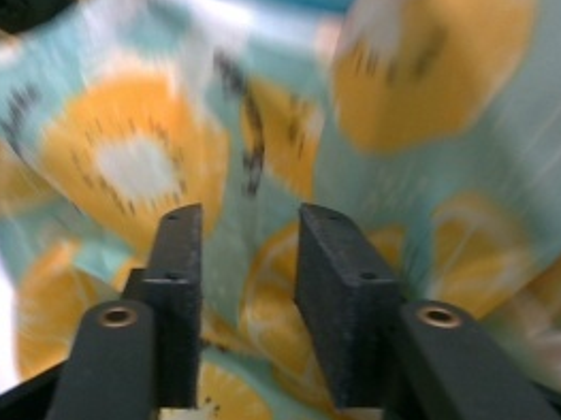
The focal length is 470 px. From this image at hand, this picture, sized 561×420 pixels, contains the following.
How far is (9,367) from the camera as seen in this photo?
124 millimetres

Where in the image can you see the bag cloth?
(188, 150)

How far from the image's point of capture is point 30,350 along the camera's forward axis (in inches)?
4.52

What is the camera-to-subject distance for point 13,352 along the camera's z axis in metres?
0.125

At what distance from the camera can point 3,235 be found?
0.494 feet

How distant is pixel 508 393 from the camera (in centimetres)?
5.1
